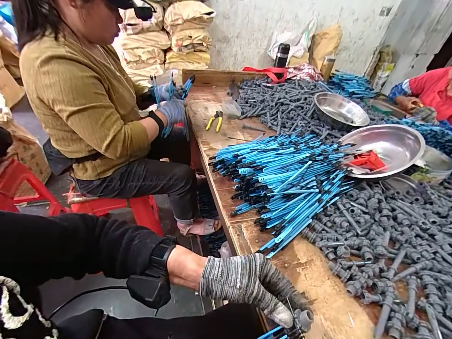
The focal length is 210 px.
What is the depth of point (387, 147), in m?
0.58
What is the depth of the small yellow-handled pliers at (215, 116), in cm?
86.1
